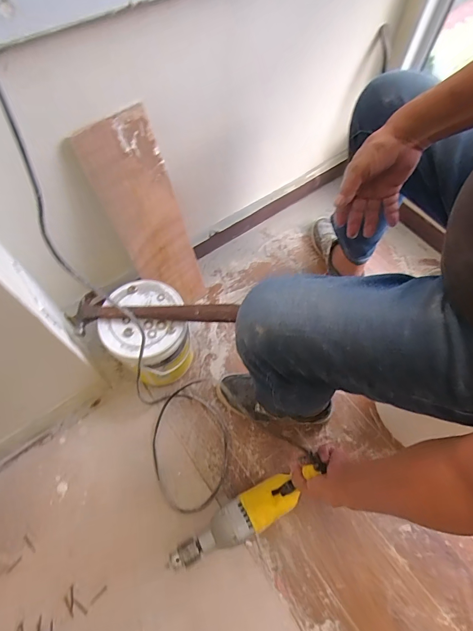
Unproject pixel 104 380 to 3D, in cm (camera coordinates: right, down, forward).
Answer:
(-31.1, 15.2, 83.8)

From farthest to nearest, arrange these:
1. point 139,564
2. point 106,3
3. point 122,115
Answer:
point 139,564, point 122,115, point 106,3

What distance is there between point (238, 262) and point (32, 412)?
0.636 meters

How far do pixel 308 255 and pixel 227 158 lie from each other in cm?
36.7

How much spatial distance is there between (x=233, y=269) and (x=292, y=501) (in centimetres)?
60.5

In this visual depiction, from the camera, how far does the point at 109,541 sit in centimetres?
70.9

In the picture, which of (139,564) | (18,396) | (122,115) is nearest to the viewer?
(122,115)

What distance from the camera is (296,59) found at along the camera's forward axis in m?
0.770

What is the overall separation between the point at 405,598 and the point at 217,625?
363 millimetres

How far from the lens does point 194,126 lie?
2.331ft

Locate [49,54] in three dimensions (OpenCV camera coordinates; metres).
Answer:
(-0.243, -0.338, 0.460)

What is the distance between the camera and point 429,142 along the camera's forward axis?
483 millimetres

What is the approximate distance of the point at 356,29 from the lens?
0.801 meters

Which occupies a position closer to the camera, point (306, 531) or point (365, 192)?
point (365, 192)

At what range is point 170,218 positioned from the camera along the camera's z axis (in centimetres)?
76.7

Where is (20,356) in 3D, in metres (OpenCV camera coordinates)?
(-0.453, 0.087, 0.746)

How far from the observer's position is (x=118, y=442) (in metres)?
0.792

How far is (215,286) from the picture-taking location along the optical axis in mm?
992

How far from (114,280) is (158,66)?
18.73 inches

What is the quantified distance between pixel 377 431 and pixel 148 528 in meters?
0.537

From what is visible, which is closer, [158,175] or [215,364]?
[158,175]

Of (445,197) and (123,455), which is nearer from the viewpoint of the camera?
(445,197)

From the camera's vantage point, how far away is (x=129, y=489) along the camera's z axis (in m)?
0.755
